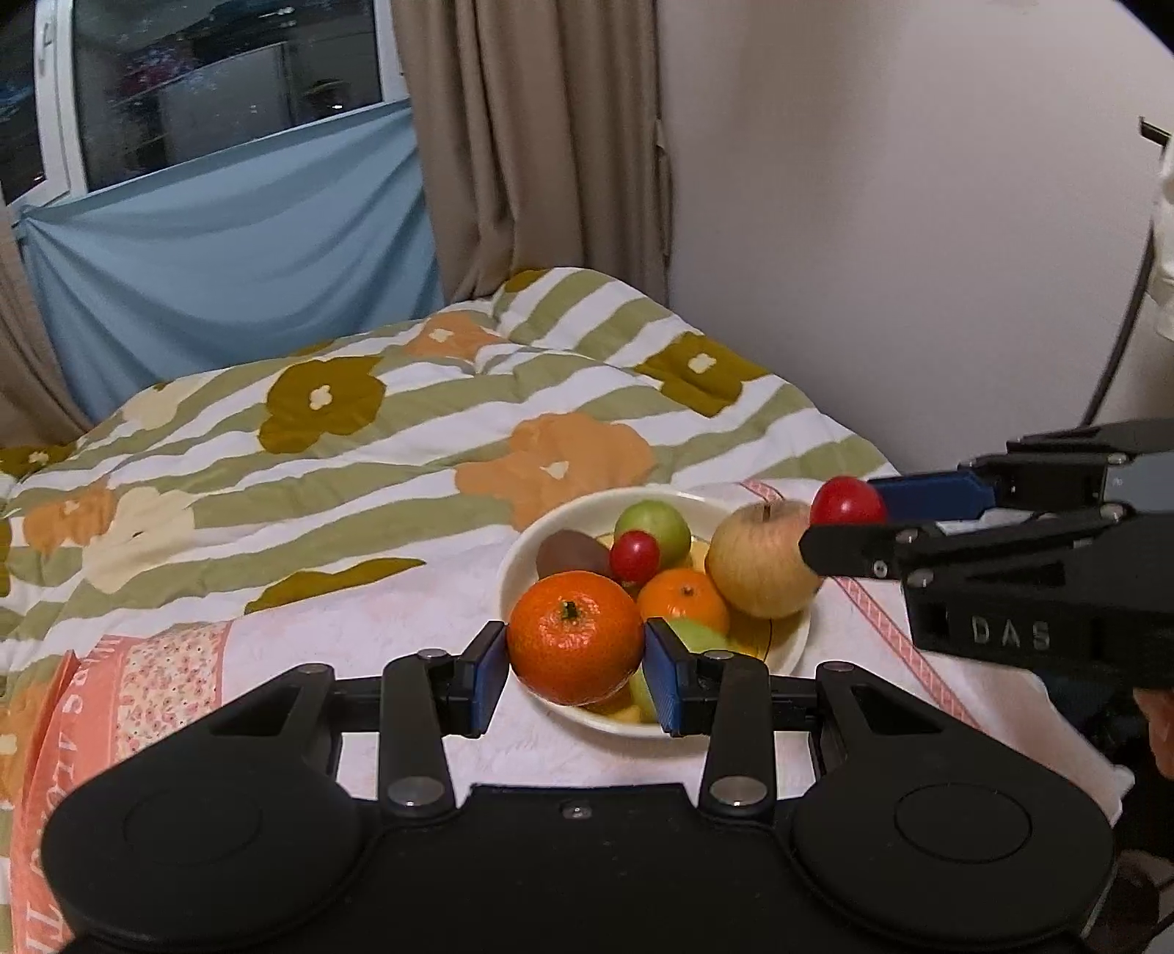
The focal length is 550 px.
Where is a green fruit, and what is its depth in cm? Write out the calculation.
Pixel: (658, 518)
Opposite edges: (625, 509), (689, 551)
Size in the image = sqrt((689 - 625)^2 + (551 - 509)^2) = 77 px
Actual size: about 5.1 cm
Depth = focal length * actual size / size in the image = 550 * 5.1 / 77 = 36.4 cm
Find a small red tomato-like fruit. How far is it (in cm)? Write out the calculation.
Pixel: (633, 558)
Opposite edges: (631, 583), (638, 530)
Size in the image = sqrt((638 - 631)^2 + (583 - 530)^2) = 53 px
Actual size: about 3.2 cm
Depth = focal length * actual size / size in the image = 550 * 3.2 / 53 = 33.2 cm
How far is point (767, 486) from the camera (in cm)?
45.3
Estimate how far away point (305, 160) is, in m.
1.040
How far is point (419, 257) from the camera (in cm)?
133.3
